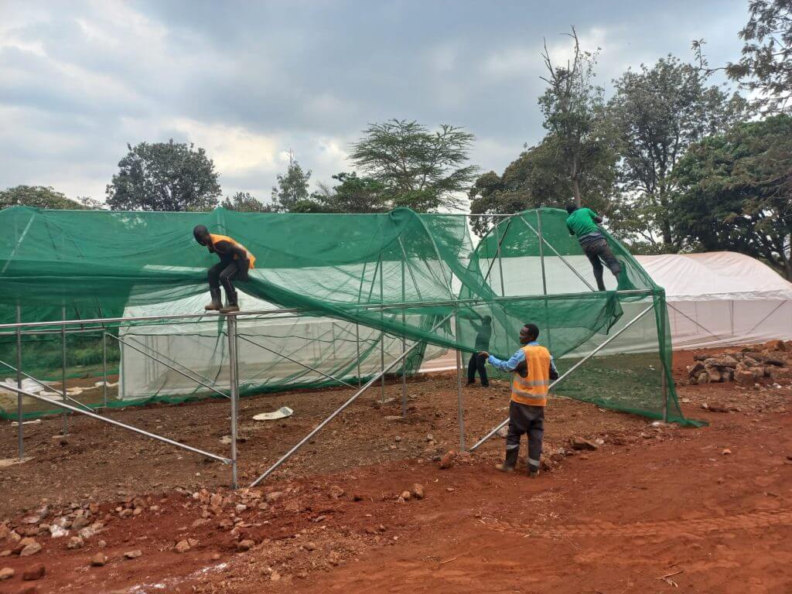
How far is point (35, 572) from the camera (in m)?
3.39
